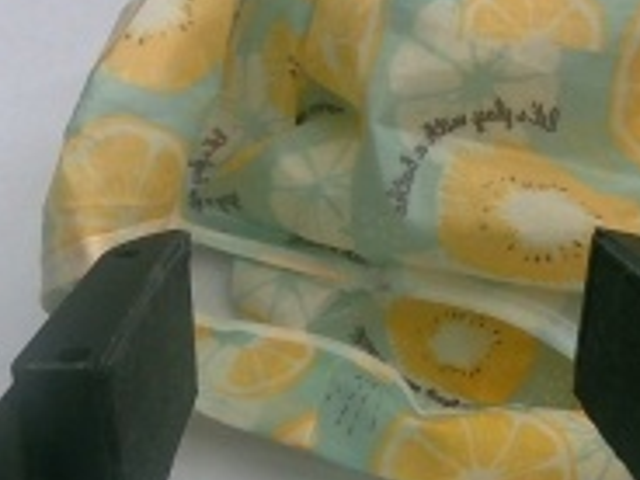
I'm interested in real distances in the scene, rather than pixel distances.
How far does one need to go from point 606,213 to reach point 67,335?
5.13 inches

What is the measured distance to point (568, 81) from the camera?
177mm

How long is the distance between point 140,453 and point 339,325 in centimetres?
13.4

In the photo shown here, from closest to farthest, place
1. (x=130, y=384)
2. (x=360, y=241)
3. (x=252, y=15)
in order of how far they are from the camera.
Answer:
1. (x=130, y=384)
2. (x=360, y=241)
3. (x=252, y=15)

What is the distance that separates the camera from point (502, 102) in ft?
0.58

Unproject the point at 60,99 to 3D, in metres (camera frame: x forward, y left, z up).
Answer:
(0.285, 0.095, 0.051)

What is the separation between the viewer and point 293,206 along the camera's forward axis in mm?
208

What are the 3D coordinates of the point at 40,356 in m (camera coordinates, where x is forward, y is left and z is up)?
(0.077, 0.028, -0.012)

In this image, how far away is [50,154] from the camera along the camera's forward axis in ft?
0.87

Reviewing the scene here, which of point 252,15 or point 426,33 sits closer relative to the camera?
point 426,33

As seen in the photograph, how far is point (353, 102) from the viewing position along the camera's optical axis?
0.20 metres

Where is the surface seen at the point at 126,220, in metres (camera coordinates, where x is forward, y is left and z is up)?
(0.170, 0.043, 0.004)

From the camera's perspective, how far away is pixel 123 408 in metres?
0.08

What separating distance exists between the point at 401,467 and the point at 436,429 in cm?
1.3

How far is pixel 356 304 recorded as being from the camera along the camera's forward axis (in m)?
0.22

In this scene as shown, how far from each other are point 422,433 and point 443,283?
41mm

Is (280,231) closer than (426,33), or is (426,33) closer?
(426,33)

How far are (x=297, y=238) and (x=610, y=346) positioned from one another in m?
0.14

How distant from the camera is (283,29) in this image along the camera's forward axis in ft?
0.70

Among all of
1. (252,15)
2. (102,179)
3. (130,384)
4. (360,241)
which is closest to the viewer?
(130,384)

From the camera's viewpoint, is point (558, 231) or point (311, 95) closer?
point (558, 231)

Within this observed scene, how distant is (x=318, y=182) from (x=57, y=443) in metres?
0.13

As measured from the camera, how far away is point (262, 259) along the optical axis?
22.3 centimetres
